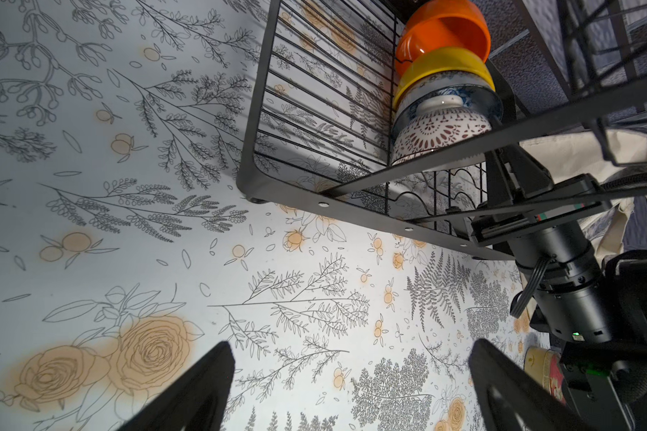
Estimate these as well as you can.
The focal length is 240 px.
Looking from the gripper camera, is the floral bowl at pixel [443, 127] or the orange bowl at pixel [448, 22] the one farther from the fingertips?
the orange bowl
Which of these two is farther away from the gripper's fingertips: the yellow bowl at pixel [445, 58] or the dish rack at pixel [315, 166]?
the yellow bowl
